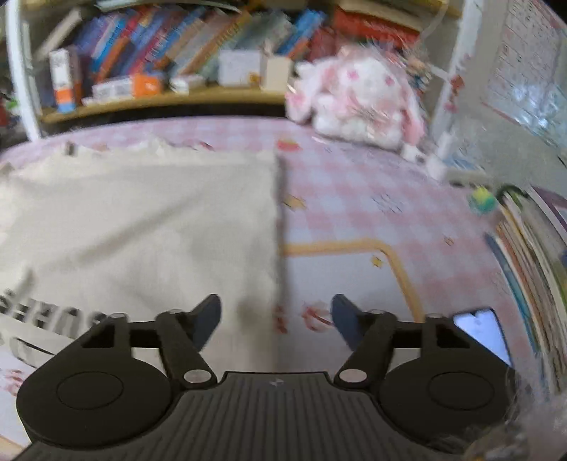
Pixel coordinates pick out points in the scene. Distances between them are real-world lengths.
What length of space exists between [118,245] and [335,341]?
0.703 feet

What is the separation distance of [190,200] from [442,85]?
0.565m

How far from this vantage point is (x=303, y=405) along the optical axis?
47mm

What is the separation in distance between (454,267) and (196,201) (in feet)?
0.997

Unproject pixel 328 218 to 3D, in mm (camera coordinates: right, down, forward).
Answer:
(59, -20, 284)

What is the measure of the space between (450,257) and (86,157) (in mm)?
534

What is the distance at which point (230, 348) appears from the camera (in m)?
0.175

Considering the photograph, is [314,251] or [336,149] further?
[336,149]

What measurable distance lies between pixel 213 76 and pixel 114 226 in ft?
1.262

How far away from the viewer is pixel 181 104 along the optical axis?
44.6 centimetres

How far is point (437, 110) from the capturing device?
0.465 m

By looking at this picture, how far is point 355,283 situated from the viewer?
0.752 feet

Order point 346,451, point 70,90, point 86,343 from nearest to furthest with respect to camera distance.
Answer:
point 346,451 → point 86,343 → point 70,90

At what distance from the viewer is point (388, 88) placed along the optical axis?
1.150ft

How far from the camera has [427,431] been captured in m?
0.034

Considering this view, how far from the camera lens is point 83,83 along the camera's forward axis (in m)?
0.396

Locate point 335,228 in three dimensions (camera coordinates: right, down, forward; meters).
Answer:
(0.064, -0.008, 0.274)

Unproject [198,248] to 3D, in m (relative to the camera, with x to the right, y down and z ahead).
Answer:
(-0.069, 0.011, 0.235)

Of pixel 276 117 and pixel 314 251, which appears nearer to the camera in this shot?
pixel 314 251

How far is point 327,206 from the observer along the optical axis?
0.297 meters

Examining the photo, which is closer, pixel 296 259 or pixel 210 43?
pixel 296 259

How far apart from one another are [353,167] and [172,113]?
356mm

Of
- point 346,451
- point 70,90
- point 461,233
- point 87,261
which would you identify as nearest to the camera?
point 346,451
